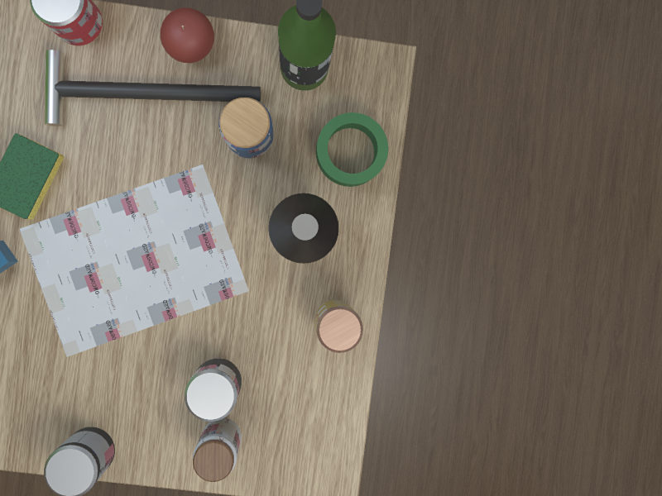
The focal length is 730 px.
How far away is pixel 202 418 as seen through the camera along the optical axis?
40.23 inches

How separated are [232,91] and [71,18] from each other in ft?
0.802

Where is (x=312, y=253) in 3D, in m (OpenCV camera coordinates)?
(-0.023, 0.007, 0.884)

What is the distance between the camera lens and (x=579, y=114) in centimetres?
210.4

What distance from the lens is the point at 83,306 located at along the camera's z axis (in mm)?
1118

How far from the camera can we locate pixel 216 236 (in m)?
1.129

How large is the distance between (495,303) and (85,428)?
51.47 inches

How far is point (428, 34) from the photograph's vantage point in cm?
207.7

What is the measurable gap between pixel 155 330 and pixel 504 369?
4.140ft

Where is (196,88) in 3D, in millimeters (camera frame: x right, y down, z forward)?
(-204, -243, 1101)

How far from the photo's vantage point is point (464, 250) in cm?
208.8

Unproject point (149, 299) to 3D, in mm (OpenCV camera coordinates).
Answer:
(-282, 80, 1124)

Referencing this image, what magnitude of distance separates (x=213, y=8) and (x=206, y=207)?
1.110m

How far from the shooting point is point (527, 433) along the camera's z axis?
82.78 inches

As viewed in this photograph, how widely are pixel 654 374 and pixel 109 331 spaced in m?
1.649

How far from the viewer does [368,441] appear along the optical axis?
81.78 inches

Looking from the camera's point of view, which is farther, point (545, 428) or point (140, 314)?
point (545, 428)

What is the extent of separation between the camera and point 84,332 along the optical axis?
1.119 m

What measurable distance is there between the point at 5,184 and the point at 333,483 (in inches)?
26.67

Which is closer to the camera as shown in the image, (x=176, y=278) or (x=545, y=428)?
(x=176, y=278)

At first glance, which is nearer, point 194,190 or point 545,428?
point 194,190
